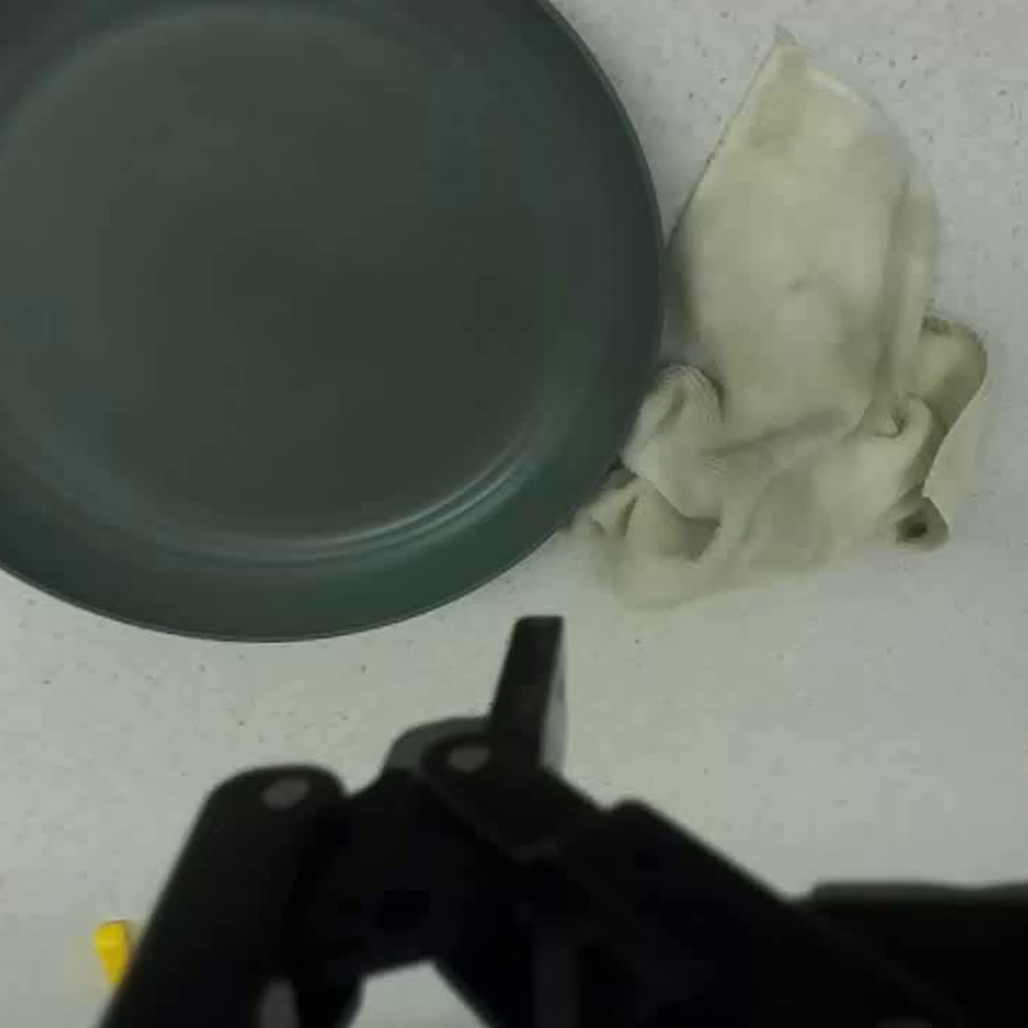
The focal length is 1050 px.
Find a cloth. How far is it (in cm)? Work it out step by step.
Location: (803, 440)
Edge pixels: (747, 583), (897, 133)
Apparent span = √((897 - 747)² + (583 - 133)²) = 474 px
True span ≈ 17.6 cm
Distance = focal length · true span / apparent span = 1050 · 17.6 / 474 = 39.0 cm
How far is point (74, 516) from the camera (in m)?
0.362
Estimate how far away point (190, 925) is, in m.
0.090
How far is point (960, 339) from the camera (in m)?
0.436
